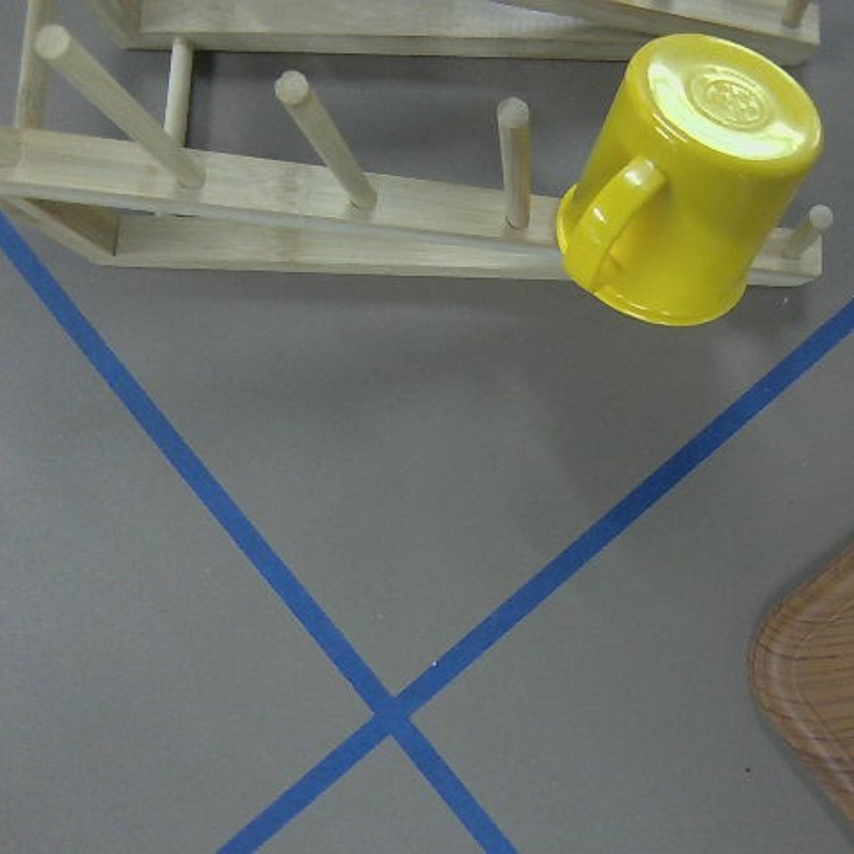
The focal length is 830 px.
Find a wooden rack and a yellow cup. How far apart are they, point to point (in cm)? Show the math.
Wooden rack: at (233, 212), depth: about 28.7 cm
Yellow cup: at (708, 146), depth: about 24.1 cm
Gap in the image plane: about 15.5 cm
Depth gap = 28.7 - 24.1 = 4.6 cm
Straight-line distance = sqrt(gap in the image plane^2 + depth gap^2) = sqrt(15.5^2 + 4.6^2) = 16.2 cm
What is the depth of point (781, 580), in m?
0.34
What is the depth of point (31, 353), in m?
0.35
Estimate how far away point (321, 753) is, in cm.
33.5
